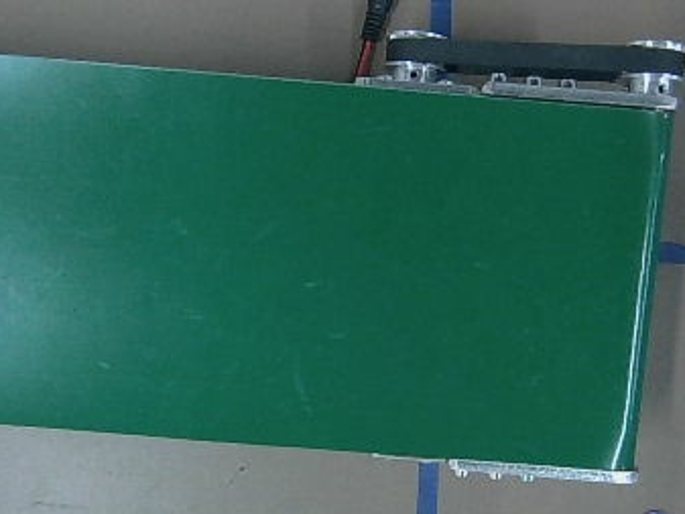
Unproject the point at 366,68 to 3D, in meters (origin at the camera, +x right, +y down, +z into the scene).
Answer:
(0.011, -0.088, 0.447)

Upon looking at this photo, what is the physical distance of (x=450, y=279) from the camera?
38.8 centimetres

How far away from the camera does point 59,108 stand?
385mm

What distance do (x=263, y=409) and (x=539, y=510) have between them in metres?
0.163

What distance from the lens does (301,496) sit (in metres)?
0.458

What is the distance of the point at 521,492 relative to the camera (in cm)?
45.9

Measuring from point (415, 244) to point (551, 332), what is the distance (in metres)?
0.068

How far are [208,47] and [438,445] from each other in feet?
0.698

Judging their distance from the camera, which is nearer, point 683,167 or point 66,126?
point 66,126

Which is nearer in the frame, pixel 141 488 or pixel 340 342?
pixel 340 342

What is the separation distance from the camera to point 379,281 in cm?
38.8

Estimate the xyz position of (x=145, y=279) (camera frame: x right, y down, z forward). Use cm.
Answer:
(-8.1, 0.9, 38.8)

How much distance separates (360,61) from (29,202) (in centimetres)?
16.3

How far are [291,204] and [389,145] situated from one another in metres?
0.046

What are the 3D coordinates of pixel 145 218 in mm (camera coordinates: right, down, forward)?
(-80, -15, 387)

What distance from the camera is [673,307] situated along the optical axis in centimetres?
45.6

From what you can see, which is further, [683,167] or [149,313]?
[683,167]

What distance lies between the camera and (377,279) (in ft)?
1.273

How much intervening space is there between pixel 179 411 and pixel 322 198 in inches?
4.18

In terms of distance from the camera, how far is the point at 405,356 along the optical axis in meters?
0.388

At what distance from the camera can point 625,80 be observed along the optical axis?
15.40 inches
